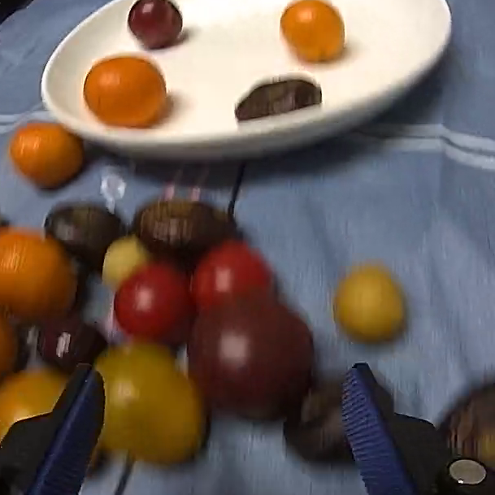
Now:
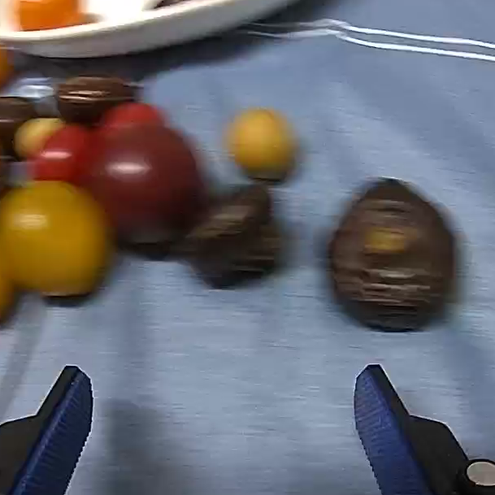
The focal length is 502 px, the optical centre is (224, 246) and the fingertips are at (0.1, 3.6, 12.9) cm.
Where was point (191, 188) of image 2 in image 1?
[297, 372]
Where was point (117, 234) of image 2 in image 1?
[213, 407]
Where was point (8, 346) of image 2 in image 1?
out of view
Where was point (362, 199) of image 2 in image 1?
[474, 396]
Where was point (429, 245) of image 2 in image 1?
out of view
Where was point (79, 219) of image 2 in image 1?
[177, 399]
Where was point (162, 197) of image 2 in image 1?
[268, 384]
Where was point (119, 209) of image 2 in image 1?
[220, 390]
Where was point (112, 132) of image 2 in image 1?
[209, 290]
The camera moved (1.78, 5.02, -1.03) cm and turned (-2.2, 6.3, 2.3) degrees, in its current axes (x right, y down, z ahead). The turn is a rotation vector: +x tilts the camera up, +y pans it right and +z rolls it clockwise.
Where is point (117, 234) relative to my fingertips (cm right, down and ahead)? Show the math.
Same point in image 1: (213, 407)
Lens distortion: small
With the camera's turn undone = (213, 407) rotated by (2.2, -6.3, -2.3) degrees = (164, 389)
Shift in y = 389 - 234 = 155 px
Pixels from centre = 389 - 246 = 143 px
Depth = (focal length · move down - pixels from centre · move ahead) / shift = (502 · 5.02 - 143 · (-1.03)) / 155 = (2520.04 - (-147.29)) / 155 = 2667.33 / 155 = 17.2 cm
Right of the camera = (x - centre x) · depth / focal length = (117 - 224) · 17.2 / 502 = -3.7 cm
Down from the camera = (y - centre y) · depth / focal length = (234 - 246) · 17.2 / 502 = -0.4 cm
Offset = (right, down, depth) - fingertips = (-3.7, -0.4, 17.2) - (0.1, 3.6, 12.9) = (-3.8, -4.0, 4.3) cm
If I closed now, would that point be between the fingertips? no
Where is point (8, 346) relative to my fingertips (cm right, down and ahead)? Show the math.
Same point in image 1: out of view, so can't triangulate
Estimated depth ≈ 16.2 cm
Right of the camera ≈ -7.6 cm
Down from the camera ≈ 3.5 cm
Offset = (right, down, depth) - fingertips = (-7.6, 3.5, 16.2) - (0.1, 3.6, 12.9) = (-7.7, -0.1, 3.3) cm
If I closed now, would that point be between the fingertips? no
